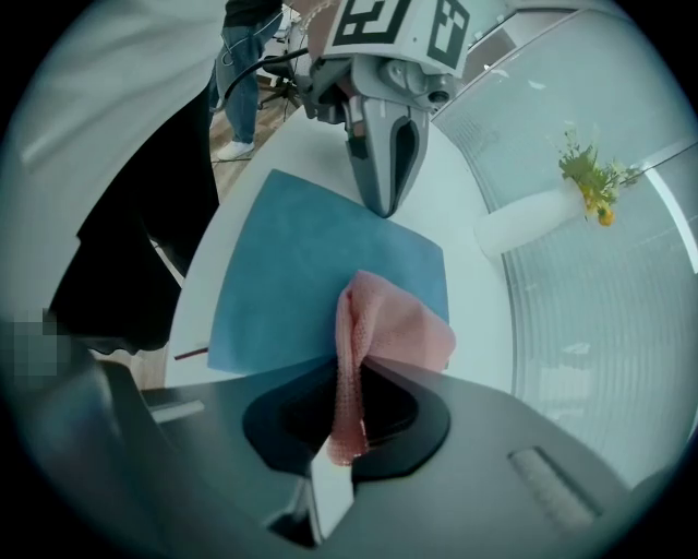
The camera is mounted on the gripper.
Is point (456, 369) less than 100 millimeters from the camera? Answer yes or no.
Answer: no
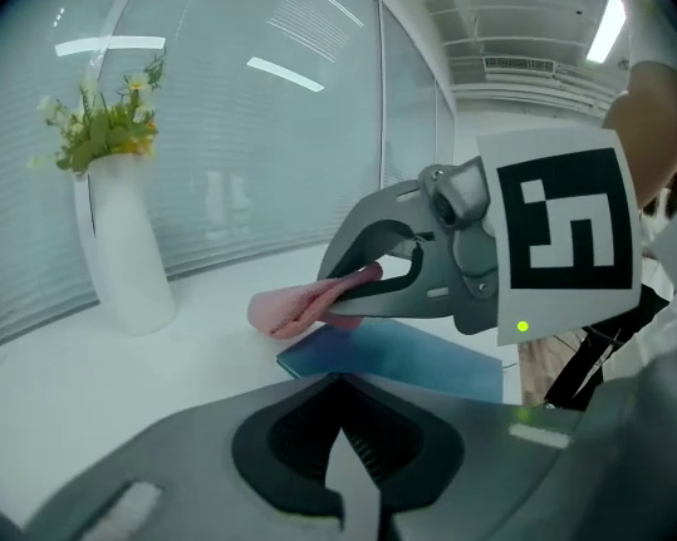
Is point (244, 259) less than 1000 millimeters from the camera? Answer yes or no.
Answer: yes
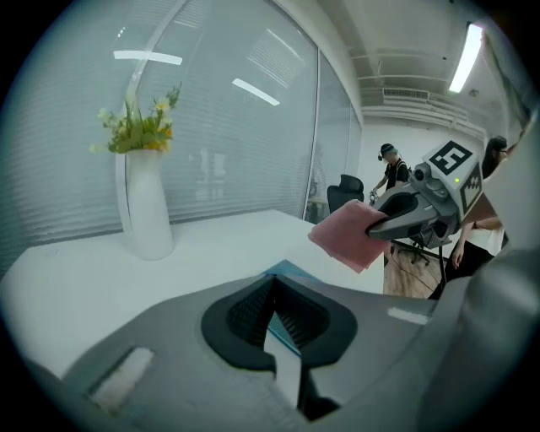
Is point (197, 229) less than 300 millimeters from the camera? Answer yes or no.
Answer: no
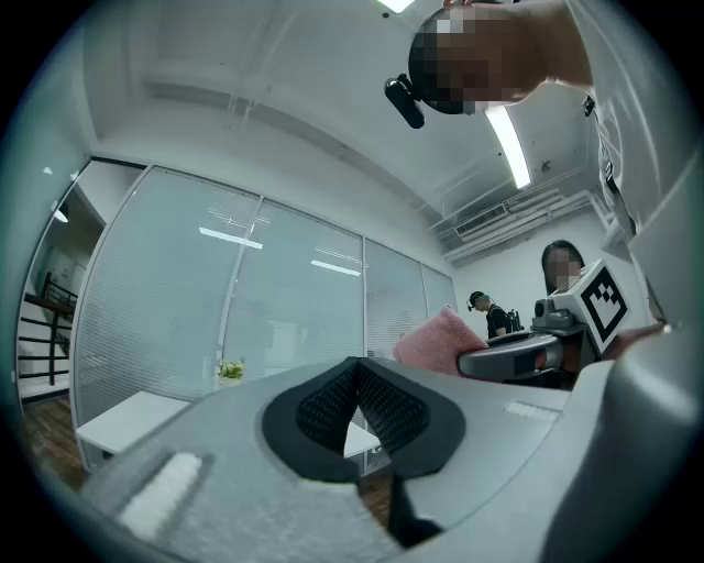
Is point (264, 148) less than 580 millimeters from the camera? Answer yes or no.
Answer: no
